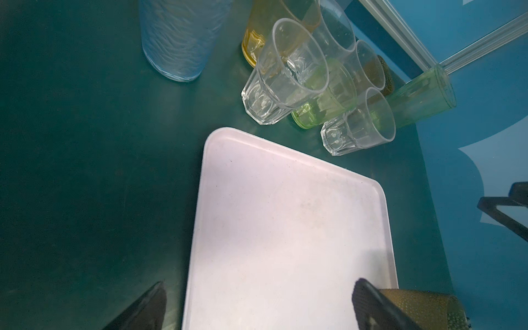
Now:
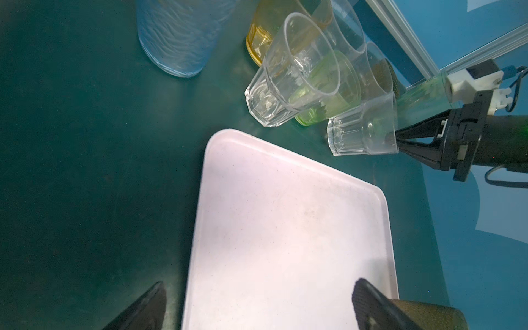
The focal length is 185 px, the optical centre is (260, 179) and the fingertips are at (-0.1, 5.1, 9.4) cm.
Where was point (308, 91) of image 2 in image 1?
[297, 89]
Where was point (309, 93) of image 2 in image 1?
[299, 91]
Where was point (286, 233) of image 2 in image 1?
[282, 224]
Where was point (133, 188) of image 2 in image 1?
[139, 182]
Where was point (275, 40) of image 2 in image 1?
[267, 43]
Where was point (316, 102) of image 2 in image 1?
[306, 99]
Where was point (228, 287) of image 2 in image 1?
[228, 272]
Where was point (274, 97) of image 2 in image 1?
[268, 96]
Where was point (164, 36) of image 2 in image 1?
[164, 45]
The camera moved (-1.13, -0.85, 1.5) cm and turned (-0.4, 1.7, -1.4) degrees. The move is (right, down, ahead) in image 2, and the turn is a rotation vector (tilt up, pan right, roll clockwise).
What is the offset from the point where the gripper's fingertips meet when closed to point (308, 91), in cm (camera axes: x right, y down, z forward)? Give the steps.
In image 1: (297, 89)
Lens distortion: small
With the camera's turn undone = (297, 89) rotated by (0.4, -1.7, 1.4) degrees = (294, 89)
Parallax in x = 294 − 308 = -14 px
Pixels from centre = 294 − 260 = 34 px
Depth = (focal length × move right − pixels from centre × move ahead) / parallax = (185 × (-1.13) − 34 × 1.5) / (-14) = (-209.05 − 51) / (-14) = -260.05 / (-14) = 18.6 cm
Right of the camera ≈ 4.8 cm
Down from the camera ≈ -8.4 cm
From the fingertips = (right, down, depth) − fingertips = (4.8, -8.4, 18.6) − (-0.1, 5.1, 9.4) = (4.9, -13.5, 9.2) cm
Between the fingers? no
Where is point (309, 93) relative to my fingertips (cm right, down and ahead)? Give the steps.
In image 1: (299, 91)
Lens distortion: small, but non-square pixels can throw off triangulation
Estimated depth ≈ 18.3 cm
Right of the camera ≈ 4.9 cm
Down from the camera ≈ -8.0 cm
From the fingertips = (right, down, depth) − fingertips = (4.9, -8.0, 18.3) − (-0.1, 5.1, 9.4) = (5.0, -13.1, 8.9) cm
Between the fingers? no
